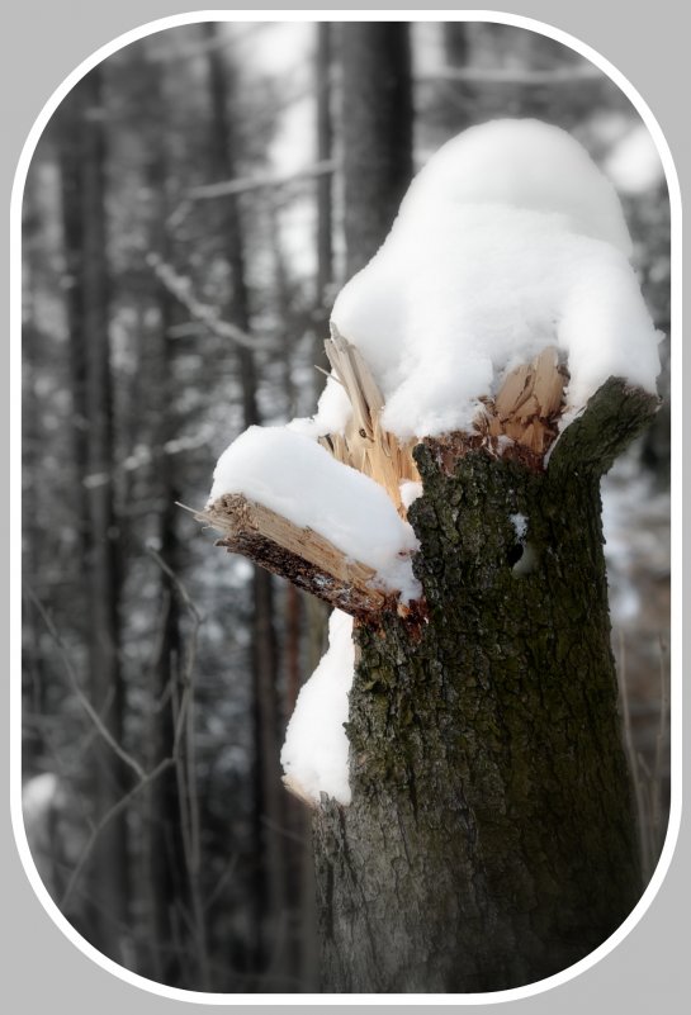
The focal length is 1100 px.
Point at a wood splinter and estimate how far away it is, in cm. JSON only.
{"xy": [297, 556], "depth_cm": 111.9}
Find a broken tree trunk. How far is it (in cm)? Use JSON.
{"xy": [474, 701], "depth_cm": 112.2}
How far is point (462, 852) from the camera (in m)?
1.128
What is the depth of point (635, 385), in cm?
111.1
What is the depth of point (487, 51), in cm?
163.1
